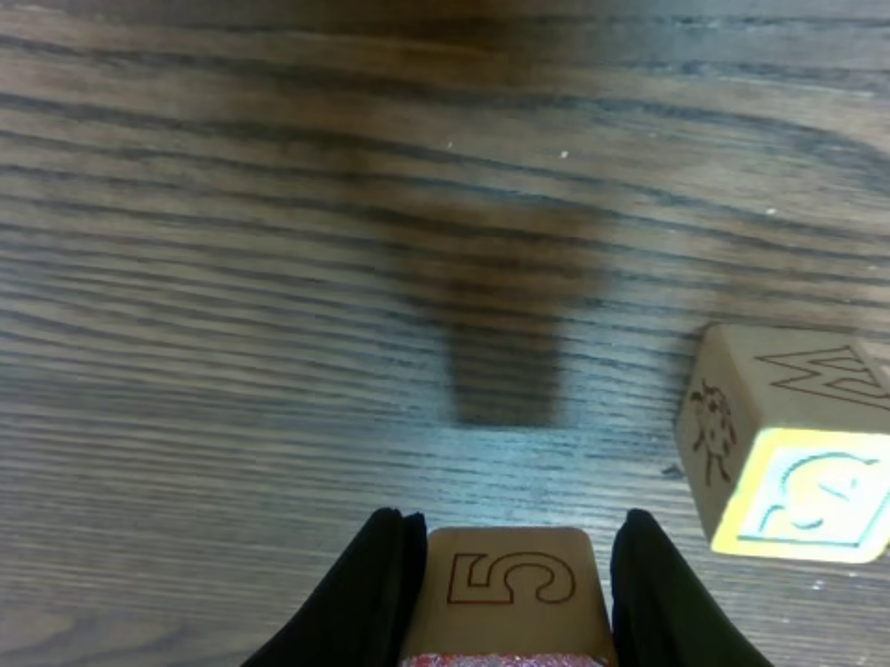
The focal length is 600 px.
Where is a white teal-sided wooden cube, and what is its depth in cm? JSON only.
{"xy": [813, 453], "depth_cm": 9.4}
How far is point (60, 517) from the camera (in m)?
0.154
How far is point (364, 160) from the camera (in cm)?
10.3
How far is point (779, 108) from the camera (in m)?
0.096
